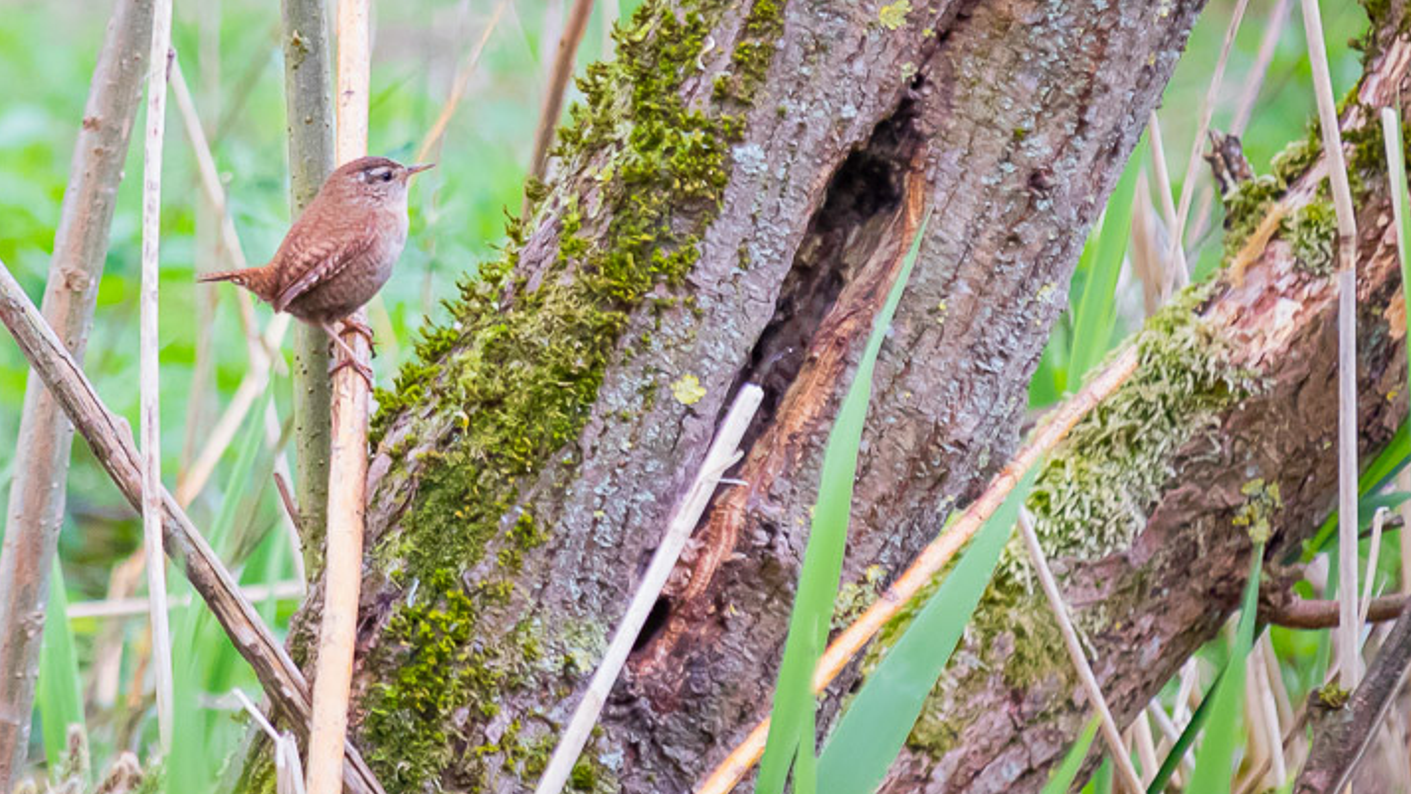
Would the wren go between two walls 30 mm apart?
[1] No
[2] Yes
[1]
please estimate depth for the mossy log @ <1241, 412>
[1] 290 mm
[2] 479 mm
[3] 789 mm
[3]
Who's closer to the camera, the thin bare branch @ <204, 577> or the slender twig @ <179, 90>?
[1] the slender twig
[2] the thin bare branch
[2]
